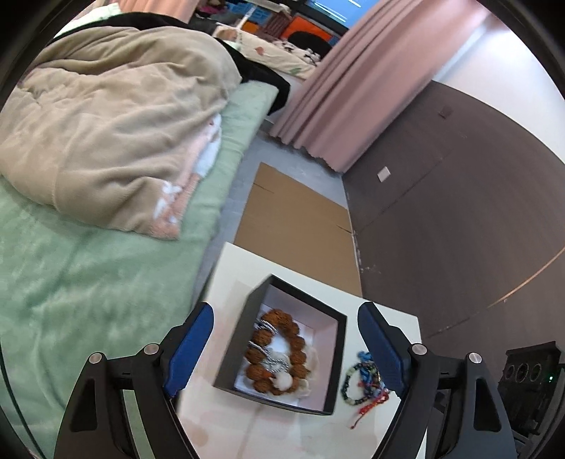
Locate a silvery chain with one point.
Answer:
[268,327]

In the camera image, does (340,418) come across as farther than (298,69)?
No

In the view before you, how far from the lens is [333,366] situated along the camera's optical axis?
197mm

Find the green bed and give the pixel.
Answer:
[71, 282]

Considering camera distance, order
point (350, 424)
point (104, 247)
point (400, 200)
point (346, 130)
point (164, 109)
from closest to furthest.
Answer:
1. point (104, 247)
2. point (350, 424)
3. point (164, 109)
4. point (400, 200)
5. point (346, 130)

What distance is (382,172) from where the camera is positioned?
49.93 inches

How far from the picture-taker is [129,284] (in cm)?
18.0

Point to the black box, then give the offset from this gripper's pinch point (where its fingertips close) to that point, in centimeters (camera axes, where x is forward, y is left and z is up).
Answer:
(247, 339), offset (3.2, 2.9, -4.1)

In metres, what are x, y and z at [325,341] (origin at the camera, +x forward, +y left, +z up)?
(0.234, -0.048, -0.112)

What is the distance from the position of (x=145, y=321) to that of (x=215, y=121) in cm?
40.2

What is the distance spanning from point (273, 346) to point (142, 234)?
0.197 m

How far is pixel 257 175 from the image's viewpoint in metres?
1.156

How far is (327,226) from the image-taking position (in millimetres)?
1224

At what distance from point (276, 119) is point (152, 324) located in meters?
1.528

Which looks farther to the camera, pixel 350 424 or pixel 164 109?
pixel 164 109

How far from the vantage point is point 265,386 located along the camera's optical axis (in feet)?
0.575

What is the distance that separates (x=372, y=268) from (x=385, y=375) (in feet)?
3.552

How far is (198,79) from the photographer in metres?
0.336

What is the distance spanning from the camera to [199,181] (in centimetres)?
30.8

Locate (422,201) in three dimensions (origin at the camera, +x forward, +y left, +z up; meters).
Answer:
(0.905, -0.681, 0.218)

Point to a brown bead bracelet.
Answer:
[300, 343]
